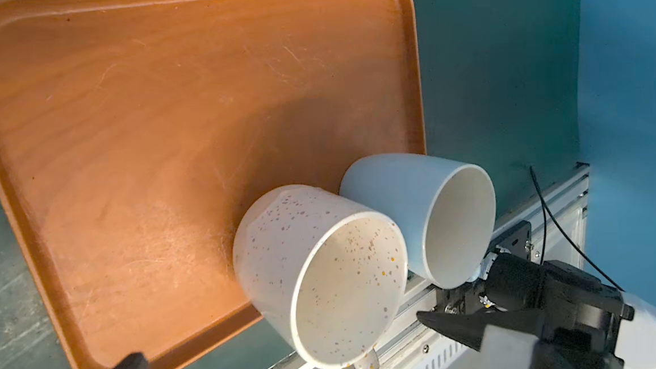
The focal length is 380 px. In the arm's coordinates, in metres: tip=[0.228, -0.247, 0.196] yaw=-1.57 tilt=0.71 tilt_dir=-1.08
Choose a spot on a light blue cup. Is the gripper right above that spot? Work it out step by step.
Light blue cup: pixel (448, 234)
Spot straight below the gripper: (154, 194)
Gap right in the picture: about 0.192 m
Gap up in the picture: about -0.045 m
Picture right, in the arm's axes = (cos(yaw), sin(yaw)) = (cos(-1.57), sin(-1.57)) = (0.001, -1.000)
Picture up, in the arm's axes = (-sin(yaw), cos(yaw)) = (1.000, 0.001)
Move = gap right * picture right + gap up * picture up = 0.192 * (0.001, -1.000) + (-0.045) * (1.000, 0.001) = (-0.045, -0.192) m
New position = tip + move = (0.228, -0.247) + (-0.045, -0.192) = (0.183, -0.439) m
Length of the move = sqrt((-0.045)^2 + (-0.192)^2) = 0.197 m
Lined up (within 0.02 m)? 0.197 >= 0.02, so no
